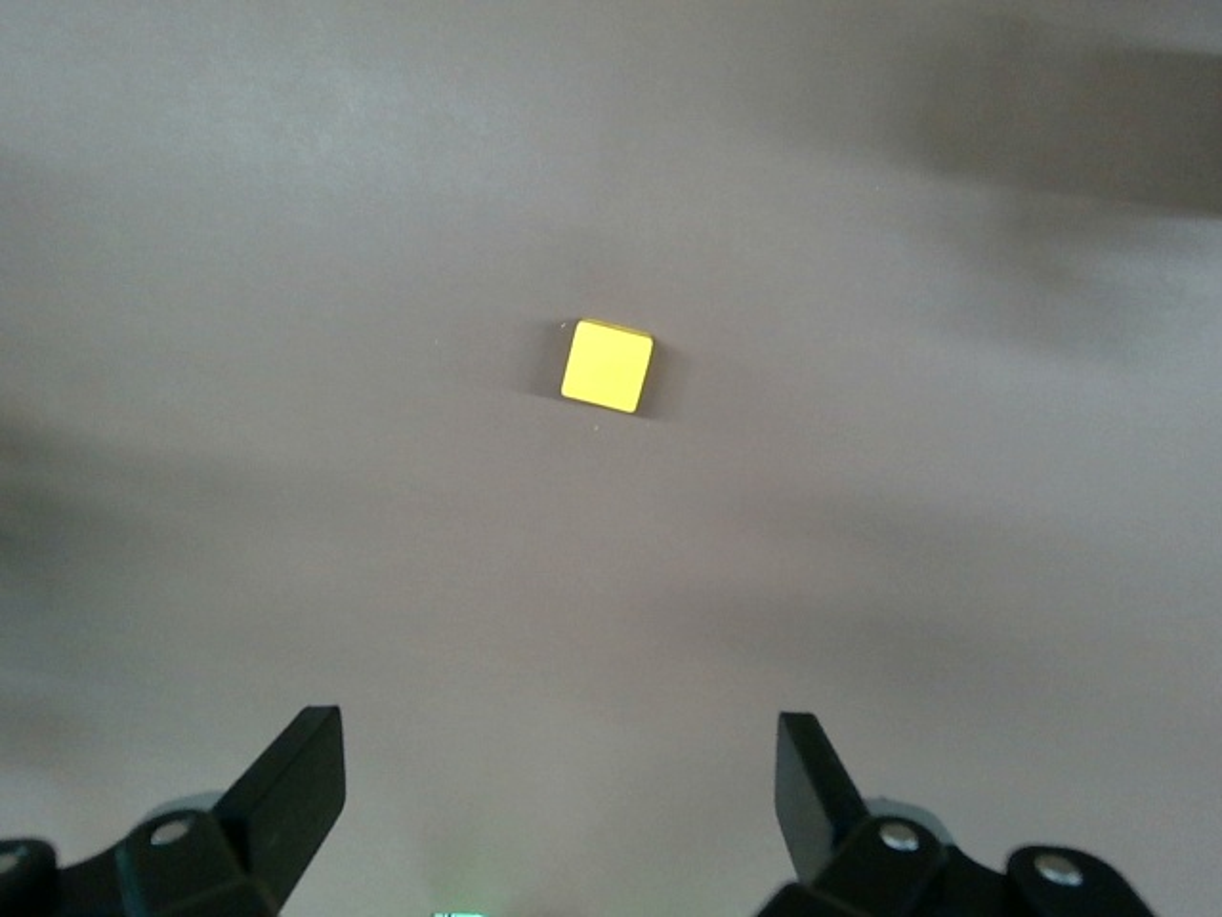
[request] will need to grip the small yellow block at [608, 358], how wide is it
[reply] About 5.0 cm
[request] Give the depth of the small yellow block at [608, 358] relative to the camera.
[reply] About 47.5 cm
